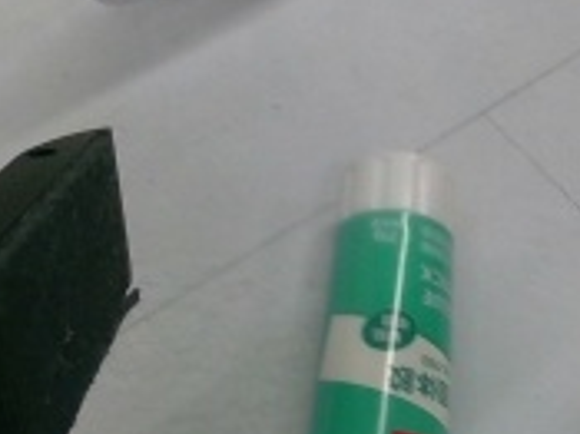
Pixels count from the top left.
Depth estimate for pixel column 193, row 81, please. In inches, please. 7.3 in.
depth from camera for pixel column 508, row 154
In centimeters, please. 17.9 cm.
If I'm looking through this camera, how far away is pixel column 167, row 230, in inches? 6.4 in.
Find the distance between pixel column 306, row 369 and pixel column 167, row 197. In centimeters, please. 5.2 cm.
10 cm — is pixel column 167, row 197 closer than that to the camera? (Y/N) N.
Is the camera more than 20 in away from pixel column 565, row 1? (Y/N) N.
